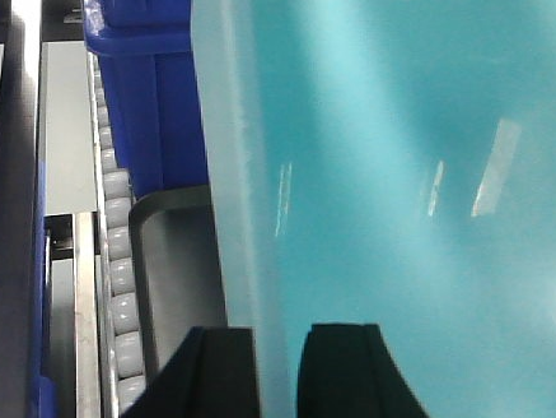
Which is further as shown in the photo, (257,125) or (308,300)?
(308,300)

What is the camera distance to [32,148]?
1.943 feet

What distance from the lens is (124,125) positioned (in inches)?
19.09

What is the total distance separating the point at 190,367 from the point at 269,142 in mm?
144

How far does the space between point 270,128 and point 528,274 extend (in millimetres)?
104

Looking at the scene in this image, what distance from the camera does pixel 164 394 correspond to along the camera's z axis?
92mm

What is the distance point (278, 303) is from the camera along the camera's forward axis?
12.1 centimetres

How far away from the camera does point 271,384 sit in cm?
10.4

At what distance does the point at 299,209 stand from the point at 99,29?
0.920 ft

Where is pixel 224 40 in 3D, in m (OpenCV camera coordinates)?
(-0.011, -0.036, 0.132)

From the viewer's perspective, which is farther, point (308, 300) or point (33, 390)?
point (33, 390)

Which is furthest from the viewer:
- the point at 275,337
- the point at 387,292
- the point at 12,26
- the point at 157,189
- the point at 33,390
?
the point at 12,26

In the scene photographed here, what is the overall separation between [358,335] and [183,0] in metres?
0.386

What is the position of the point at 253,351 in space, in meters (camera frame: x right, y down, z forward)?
(-0.004, 0.024, 0.107)

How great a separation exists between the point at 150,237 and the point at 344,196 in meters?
0.303

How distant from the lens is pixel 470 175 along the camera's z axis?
218mm

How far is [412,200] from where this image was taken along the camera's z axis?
220mm

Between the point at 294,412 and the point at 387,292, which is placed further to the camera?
the point at 387,292

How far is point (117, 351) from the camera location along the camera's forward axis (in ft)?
1.576

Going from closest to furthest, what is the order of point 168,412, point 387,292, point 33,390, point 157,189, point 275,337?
point 168,412 < point 275,337 < point 387,292 < point 33,390 < point 157,189

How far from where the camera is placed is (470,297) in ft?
0.694

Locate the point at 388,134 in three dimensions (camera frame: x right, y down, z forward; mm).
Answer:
(39, -26, 222)

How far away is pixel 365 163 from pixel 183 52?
11.39 inches
